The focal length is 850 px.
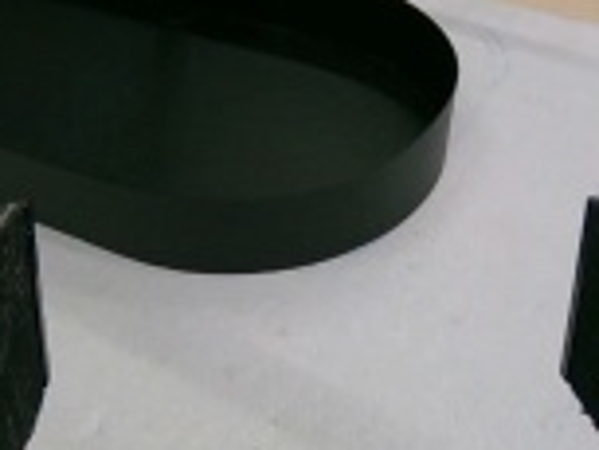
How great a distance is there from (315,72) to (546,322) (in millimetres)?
153

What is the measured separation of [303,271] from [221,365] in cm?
4.5

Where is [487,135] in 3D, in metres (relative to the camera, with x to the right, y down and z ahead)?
(0.068, -0.032, 0.323)

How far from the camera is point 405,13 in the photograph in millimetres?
337

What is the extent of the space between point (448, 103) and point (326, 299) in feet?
0.25

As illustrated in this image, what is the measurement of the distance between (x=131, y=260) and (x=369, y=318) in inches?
3.10

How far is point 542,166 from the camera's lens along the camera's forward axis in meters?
0.31

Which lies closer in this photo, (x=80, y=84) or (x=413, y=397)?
(x=413, y=397)

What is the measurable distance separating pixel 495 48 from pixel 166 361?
0.21 m

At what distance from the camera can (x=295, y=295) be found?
258 millimetres

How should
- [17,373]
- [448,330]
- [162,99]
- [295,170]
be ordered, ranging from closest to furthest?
[17,373] < [448,330] < [295,170] < [162,99]

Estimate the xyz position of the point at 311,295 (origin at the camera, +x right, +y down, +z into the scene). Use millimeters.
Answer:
(3, 22, 258)

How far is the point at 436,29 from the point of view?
32.3cm

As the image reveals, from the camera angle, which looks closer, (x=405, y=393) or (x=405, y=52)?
(x=405, y=393)

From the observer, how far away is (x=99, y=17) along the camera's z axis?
39.5cm

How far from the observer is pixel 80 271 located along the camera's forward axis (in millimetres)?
266

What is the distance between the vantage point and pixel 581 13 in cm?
39.8

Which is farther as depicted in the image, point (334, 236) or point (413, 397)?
point (334, 236)

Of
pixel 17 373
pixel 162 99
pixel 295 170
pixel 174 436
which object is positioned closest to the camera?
pixel 17 373

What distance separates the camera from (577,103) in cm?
33.9

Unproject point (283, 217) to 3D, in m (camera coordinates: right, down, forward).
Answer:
(-0.005, -0.002, 0.252)

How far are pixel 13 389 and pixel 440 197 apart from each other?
0.703ft

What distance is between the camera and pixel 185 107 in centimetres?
33.7
